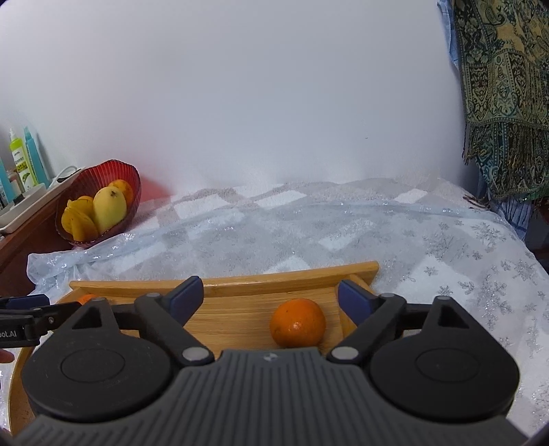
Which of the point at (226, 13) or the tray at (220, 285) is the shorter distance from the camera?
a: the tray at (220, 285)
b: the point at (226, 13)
a: the tray at (220, 285)
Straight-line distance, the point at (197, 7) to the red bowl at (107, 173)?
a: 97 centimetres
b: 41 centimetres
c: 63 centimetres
b: 41 centimetres
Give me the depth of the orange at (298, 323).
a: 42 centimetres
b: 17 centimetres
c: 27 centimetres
b: 17 centimetres
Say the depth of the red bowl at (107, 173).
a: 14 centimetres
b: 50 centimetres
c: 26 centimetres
b: 50 centimetres
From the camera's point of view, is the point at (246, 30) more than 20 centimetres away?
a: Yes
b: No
a: Yes
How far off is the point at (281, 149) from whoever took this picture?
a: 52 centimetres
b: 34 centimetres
a: 52 centimetres
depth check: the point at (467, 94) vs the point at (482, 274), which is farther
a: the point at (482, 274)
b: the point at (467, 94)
b: the point at (467, 94)
